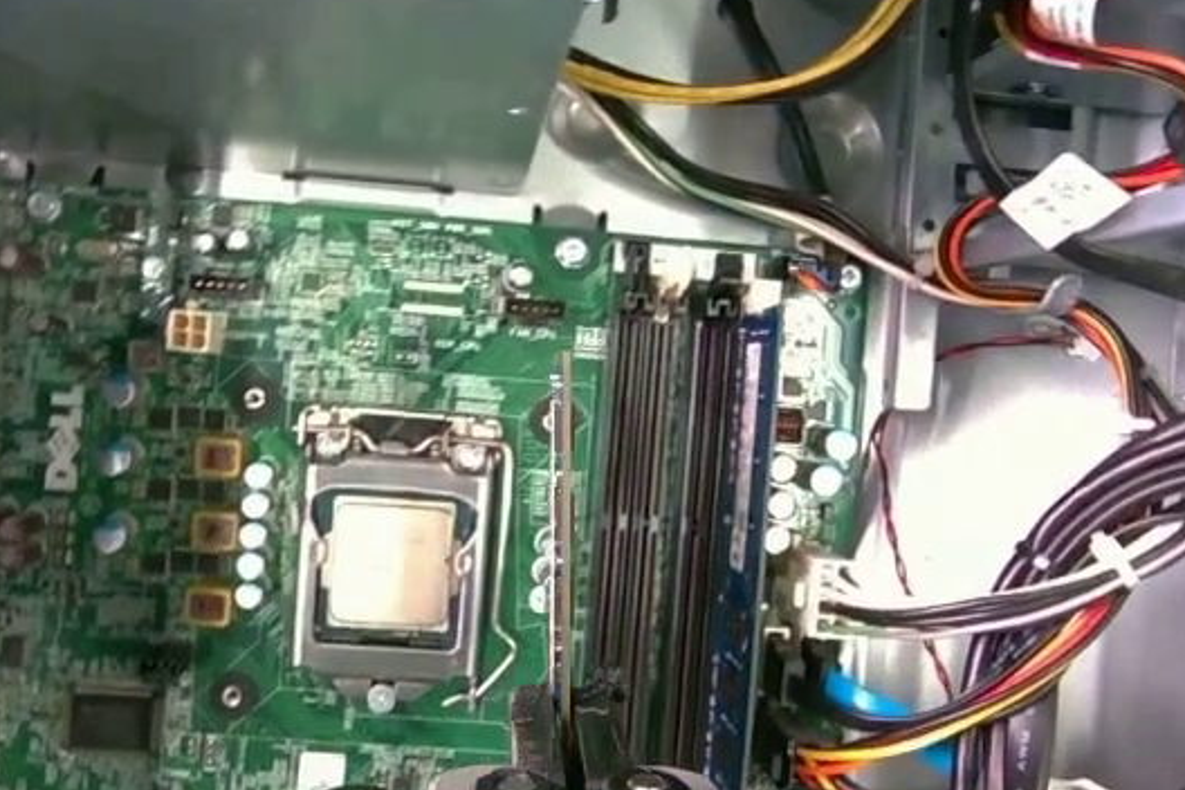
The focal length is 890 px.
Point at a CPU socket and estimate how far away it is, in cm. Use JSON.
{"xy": [405, 506], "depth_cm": 22.0}
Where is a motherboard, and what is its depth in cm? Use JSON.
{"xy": [239, 461], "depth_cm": 21.6}
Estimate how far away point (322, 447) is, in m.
0.22
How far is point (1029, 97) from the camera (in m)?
0.23
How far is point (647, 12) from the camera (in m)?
0.24
